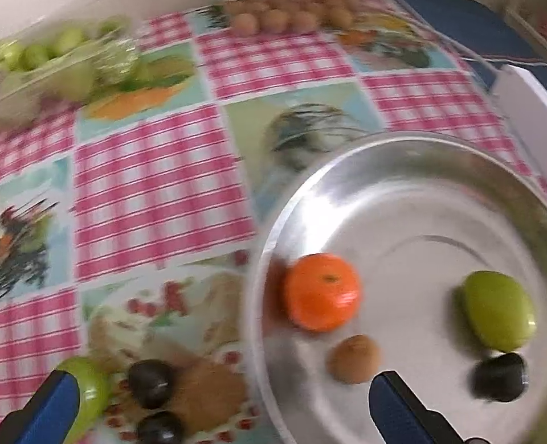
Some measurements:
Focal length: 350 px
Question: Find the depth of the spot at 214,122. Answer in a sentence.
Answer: From the look of it, the spot at 214,122 is 10.1 inches from the camera.

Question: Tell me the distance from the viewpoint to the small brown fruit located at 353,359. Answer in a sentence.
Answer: Along the camera's viewing axis, the small brown fruit located at 353,359 is 6.3 inches out.

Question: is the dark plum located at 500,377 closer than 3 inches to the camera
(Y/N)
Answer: N

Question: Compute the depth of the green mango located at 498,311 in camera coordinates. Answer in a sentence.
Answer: From the lens, the green mango located at 498,311 is about 6.3 inches away.

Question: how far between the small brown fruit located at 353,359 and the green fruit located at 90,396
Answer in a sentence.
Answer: The real-world distance between the small brown fruit located at 353,359 and the green fruit located at 90,396 is approximately 5.3 inches.

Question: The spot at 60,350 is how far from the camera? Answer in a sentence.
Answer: The spot at 60,350 appears at a camera distance of 7.0 inches.

